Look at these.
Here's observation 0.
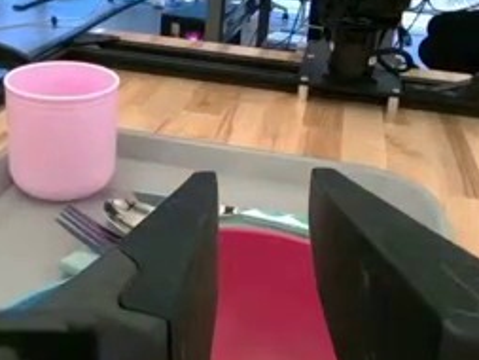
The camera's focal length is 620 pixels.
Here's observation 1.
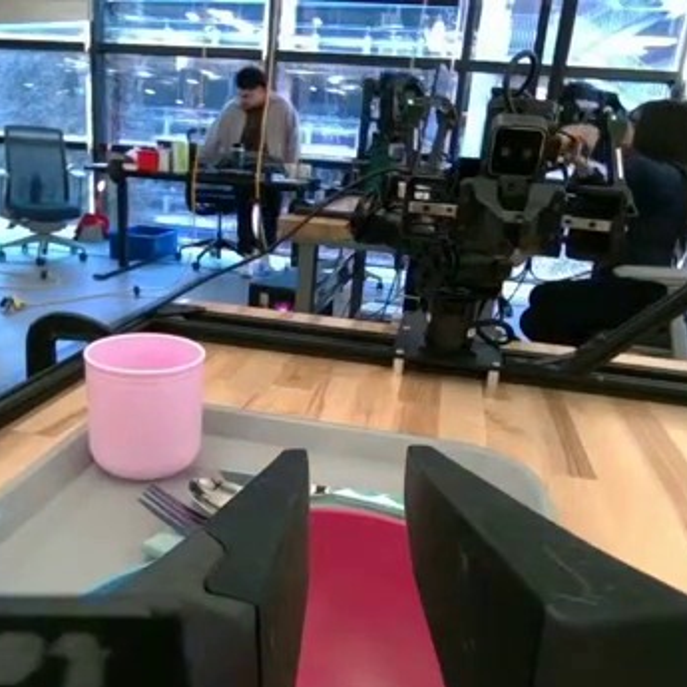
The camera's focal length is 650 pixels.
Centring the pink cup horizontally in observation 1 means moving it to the right.
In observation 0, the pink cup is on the left.
